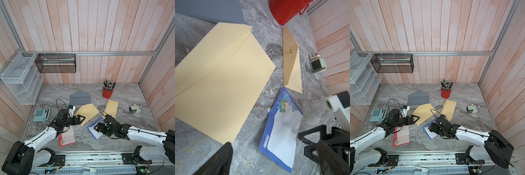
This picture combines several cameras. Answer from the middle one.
[request] For a straight-on approach to the gold deer emblem near x=290, y=51, what lateral and vertical repositioning does the gripper need first? Roughly is fine.
[reply] Right 0.05 m, then up 0.05 m.
[request] For a straight-on approach to the narrow yellow envelope near x=291, y=66, what lateral and vertical repositioning does the gripper need first? Roughly is fine.
[reply] Right 0.05 m, then up 0.01 m.
[request] Along the direction of approach, how far does the gold deer emblem near x=290, y=51 lie ahead of the tips? Roughly is fine.
[reply] Roughly 0.27 m.
